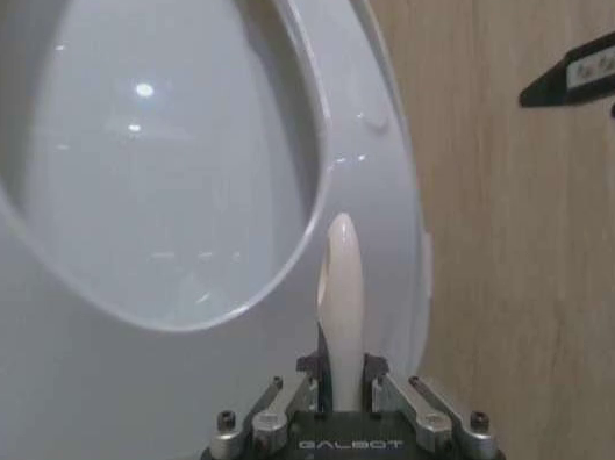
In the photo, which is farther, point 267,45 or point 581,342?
point 581,342

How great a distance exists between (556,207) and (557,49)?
0.568ft

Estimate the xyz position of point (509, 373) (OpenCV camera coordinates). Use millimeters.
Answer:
(325, 173, 584)

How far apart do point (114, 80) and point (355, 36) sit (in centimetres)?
19.9

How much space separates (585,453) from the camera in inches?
19.08

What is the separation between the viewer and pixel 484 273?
0.630 meters

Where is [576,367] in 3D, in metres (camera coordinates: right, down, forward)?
(0.374, 0.144, 0.500)

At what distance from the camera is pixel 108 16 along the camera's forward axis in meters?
0.294

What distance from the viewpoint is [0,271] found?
17.1cm

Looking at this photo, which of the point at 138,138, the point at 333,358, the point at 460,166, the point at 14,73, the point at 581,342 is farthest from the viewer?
the point at 460,166

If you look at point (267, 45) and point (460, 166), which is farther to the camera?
point (460, 166)

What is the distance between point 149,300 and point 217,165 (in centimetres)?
9.7

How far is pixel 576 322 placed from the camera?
502 mm

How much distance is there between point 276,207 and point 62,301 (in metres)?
0.161

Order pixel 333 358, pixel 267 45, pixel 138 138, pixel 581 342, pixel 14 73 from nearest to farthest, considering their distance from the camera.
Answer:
pixel 333 358 < pixel 14 73 < pixel 138 138 < pixel 267 45 < pixel 581 342

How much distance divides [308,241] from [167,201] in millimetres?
106

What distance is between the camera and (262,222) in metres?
0.305

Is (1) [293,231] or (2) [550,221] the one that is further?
(2) [550,221]

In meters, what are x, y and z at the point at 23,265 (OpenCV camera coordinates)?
(-0.128, 0.012, 0.175)

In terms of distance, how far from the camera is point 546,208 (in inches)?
21.40

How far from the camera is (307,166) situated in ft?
1.026

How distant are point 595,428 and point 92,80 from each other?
2.087 feet

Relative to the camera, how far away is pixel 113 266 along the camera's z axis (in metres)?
0.249
